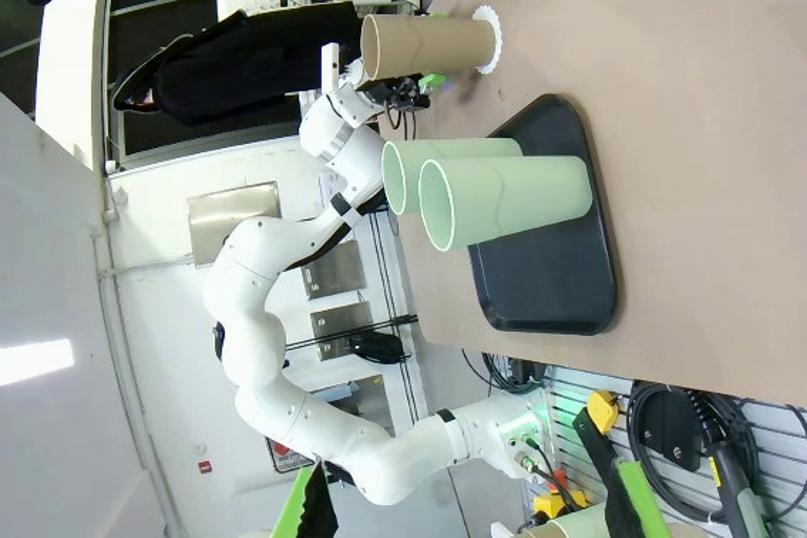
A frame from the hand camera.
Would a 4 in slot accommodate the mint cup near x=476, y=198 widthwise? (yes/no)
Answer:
yes
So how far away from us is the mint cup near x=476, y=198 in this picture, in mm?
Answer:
438 mm
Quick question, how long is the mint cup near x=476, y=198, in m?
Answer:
0.172 m
